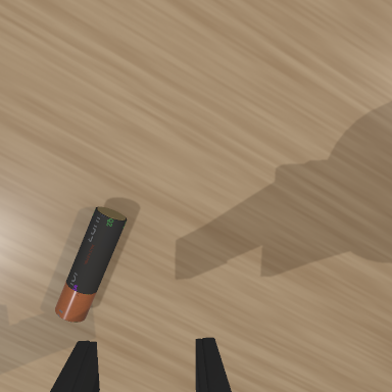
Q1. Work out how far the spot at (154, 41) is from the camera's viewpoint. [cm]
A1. ~15.9 centimeters

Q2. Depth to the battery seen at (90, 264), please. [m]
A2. ~0.159 meters

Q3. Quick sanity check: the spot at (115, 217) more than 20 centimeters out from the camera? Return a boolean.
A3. false

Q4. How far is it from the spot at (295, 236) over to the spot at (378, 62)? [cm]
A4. ~8.5 centimeters

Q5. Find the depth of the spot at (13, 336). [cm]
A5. ~17.7 centimeters

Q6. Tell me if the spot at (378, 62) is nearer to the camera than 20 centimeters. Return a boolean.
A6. true

